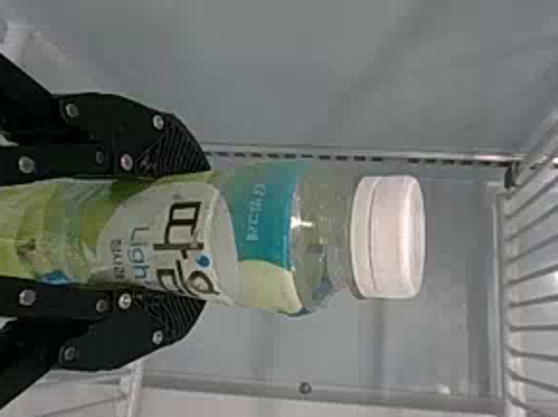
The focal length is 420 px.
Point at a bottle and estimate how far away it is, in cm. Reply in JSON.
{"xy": [264, 235], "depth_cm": 12.3}
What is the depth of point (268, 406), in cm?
31.5
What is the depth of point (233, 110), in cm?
28.2
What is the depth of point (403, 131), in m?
0.29
